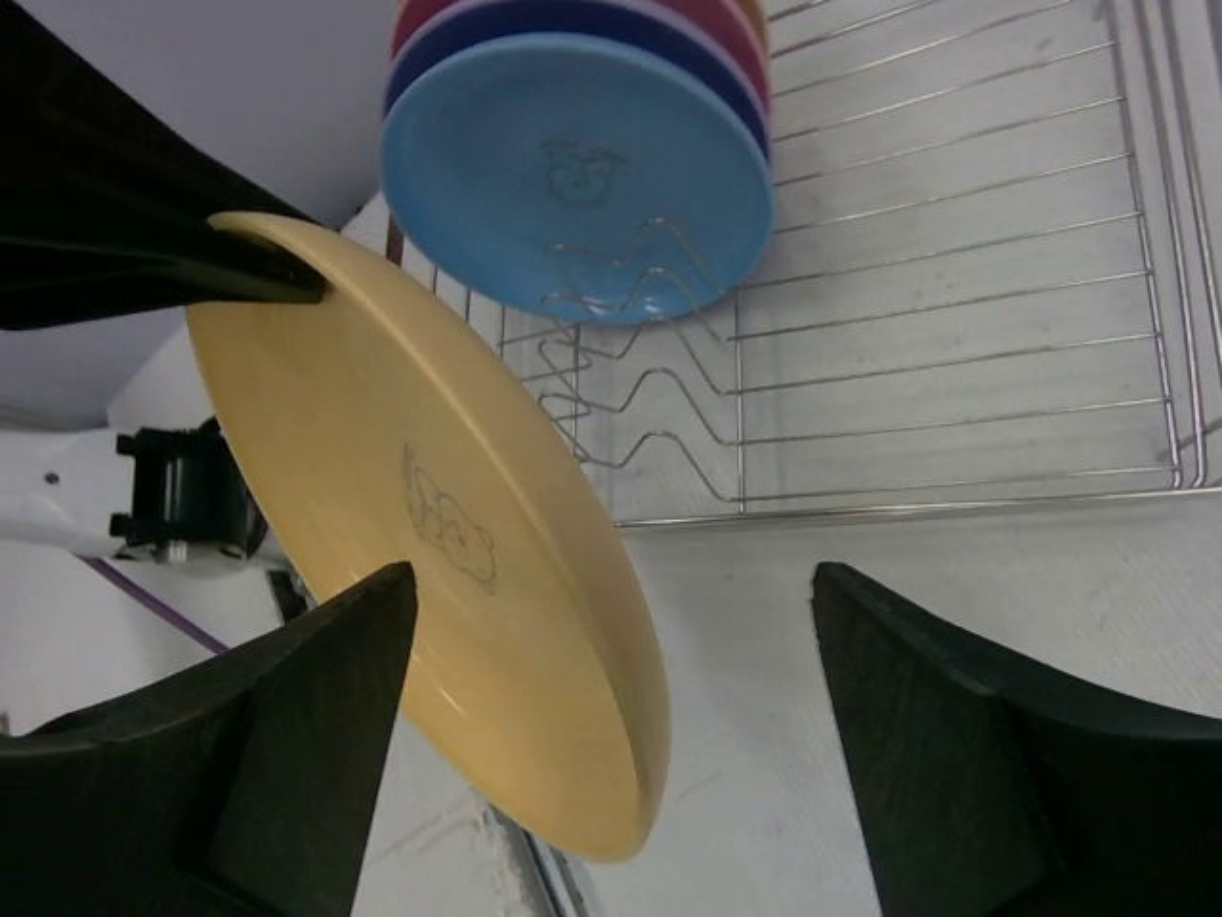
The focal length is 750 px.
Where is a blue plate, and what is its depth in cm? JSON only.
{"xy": [562, 167], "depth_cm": 37.9}
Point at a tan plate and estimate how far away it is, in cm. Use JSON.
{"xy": [388, 444], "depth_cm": 24.1}
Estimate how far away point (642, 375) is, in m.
0.46
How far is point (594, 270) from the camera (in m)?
0.43
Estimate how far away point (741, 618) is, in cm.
40.9
